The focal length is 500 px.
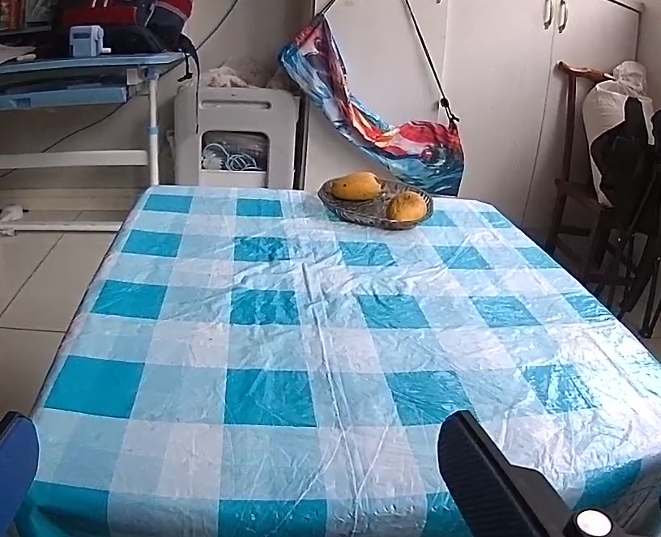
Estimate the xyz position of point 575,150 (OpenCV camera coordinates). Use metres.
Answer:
(0.861, -0.399, 1.546)

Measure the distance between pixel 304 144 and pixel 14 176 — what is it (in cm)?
103.8

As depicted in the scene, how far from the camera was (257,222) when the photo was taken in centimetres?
56.3

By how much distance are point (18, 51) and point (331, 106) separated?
2.991 ft

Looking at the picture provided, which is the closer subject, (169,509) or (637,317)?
(169,509)

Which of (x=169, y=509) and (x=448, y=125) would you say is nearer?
(x=169, y=509)

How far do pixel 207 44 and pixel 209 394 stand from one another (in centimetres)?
146.1

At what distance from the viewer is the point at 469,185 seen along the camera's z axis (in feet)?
5.24

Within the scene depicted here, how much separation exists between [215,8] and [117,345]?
1436 millimetres

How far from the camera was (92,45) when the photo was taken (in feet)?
3.21

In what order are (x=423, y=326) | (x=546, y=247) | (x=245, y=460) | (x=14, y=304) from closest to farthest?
(x=245, y=460) → (x=423, y=326) → (x=14, y=304) → (x=546, y=247)

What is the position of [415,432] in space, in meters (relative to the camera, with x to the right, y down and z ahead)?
(0.055, 0.099, 0.291)

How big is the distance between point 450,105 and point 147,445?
143.8cm

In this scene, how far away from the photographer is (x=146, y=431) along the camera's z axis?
0.849 ft

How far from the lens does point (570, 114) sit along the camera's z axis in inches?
59.28

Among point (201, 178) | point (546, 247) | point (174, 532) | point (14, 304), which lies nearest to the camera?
point (174, 532)

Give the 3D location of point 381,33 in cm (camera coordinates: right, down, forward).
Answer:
(16.9, -67.3, 133.3)

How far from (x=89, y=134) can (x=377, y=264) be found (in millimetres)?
1361

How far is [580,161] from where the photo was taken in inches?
61.09

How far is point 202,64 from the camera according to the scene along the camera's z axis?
4.919ft

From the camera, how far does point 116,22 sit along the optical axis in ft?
3.28

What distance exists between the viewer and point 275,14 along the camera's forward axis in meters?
1.47

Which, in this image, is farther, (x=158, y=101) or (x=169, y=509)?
(x=158, y=101)
